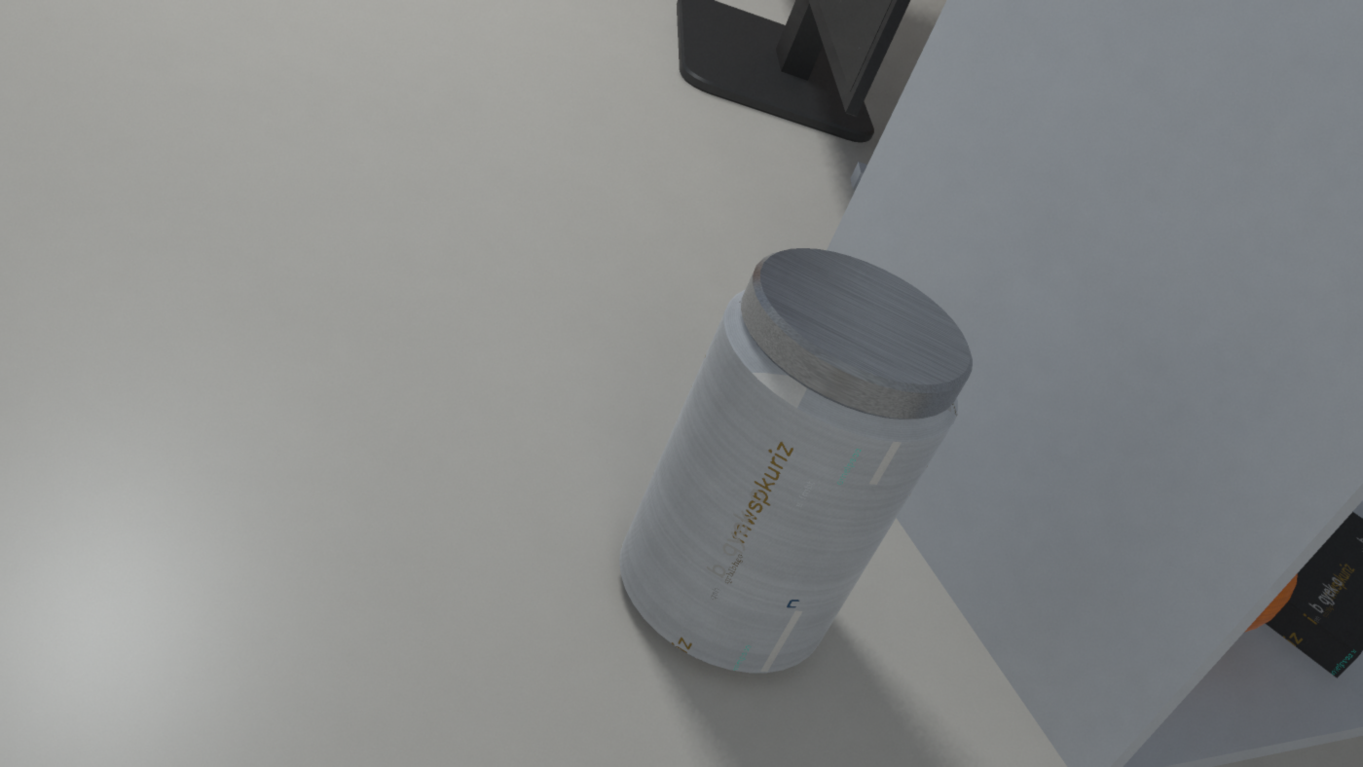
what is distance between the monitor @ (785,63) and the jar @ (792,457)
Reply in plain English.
The monitor @ (785,63) and the jar @ (792,457) are 68.9 centimetres apart.

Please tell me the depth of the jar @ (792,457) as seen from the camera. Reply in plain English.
The camera sees the jar @ (792,457) at a depth of 39.2 centimetres.

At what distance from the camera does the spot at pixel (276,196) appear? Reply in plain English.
The estimated depth of the spot at pixel (276,196) from the camera is 61.0 centimetres.

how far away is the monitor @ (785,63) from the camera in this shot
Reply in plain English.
Looking through the camera, the monitor @ (785,63) is about 101.1 centimetres away.

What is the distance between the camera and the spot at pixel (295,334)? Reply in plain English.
Along the camera's viewing axis, the spot at pixel (295,334) is 52.6 centimetres out.

